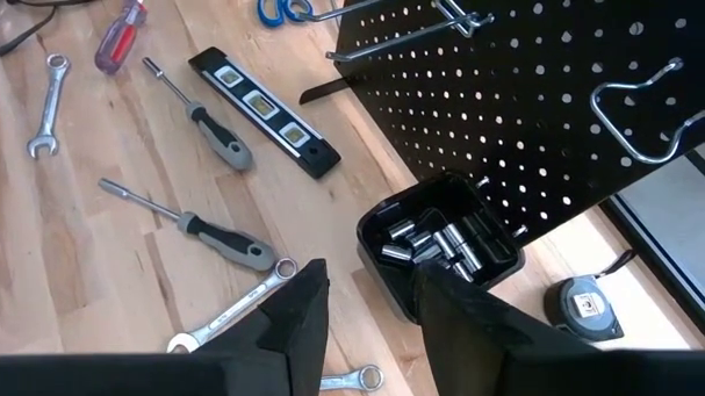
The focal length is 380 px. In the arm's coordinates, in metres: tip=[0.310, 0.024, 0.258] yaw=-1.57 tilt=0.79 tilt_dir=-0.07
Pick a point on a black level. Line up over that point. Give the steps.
Black level: at (266, 110)
Going straight down, the gripper lands at: (328, 348)
Gap right in the image ≈ -0.079 m
Gap up in the image ≈ 0.263 m
Image right, in the arm's axes = (cos(yaw), sin(yaw)) = (cos(-1.57), sin(-1.57)) = (0.001, -1.000)
Image up, in the arm's axes = (-sin(yaw), cos(yaw)) = (1.000, 0.001)
Move = gap right × image right + gap up × image up = -0.079 × (0.001, -1.000) + 0.263 × (1.000, 0.001) = (0.263, 0.079) m
Target = tip + move = (0.310, 0.024) + (0.263, 0.079) = (0.573, 0.103) m
Length of the move = √(0.263² + 0.079²) = 0.275 m
Already lined up (within 0.02 m)? 0.275 ≥ 0.02, so no
